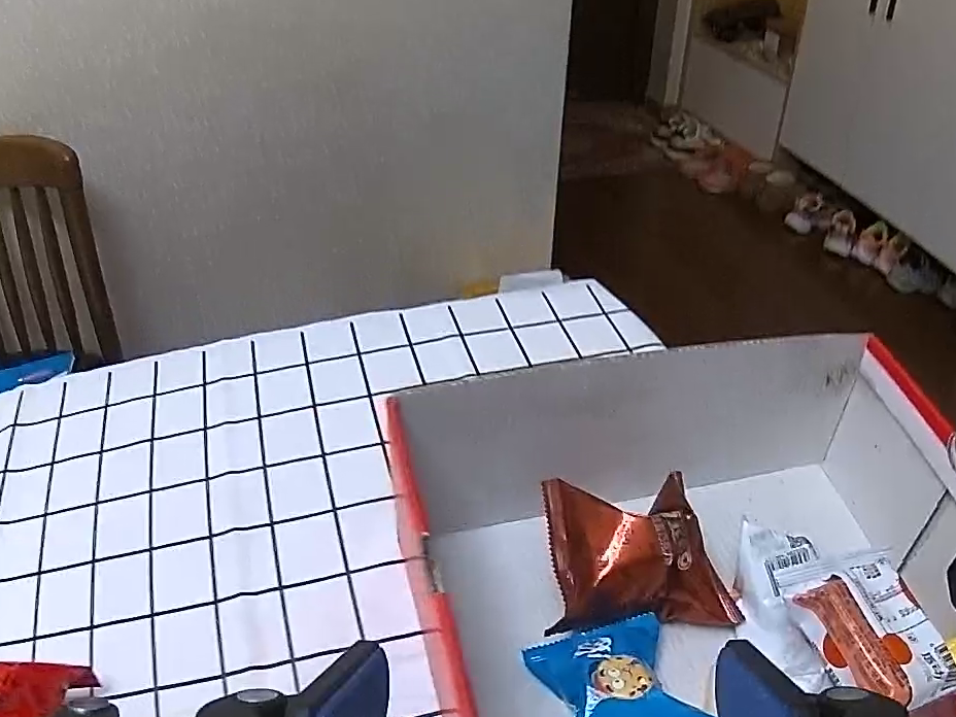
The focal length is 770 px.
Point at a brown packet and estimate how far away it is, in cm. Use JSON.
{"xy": [635, 553], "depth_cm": 36.9}
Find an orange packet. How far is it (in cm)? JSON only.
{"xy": [866, 641], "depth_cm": 32.0}
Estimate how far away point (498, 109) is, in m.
1.175
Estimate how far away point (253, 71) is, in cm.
96.2
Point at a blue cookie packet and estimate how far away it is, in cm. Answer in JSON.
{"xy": [614, 697], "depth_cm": 32.2}
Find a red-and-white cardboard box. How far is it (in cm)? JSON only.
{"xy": [439, 610], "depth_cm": 27.7}
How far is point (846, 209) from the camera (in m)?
2.226
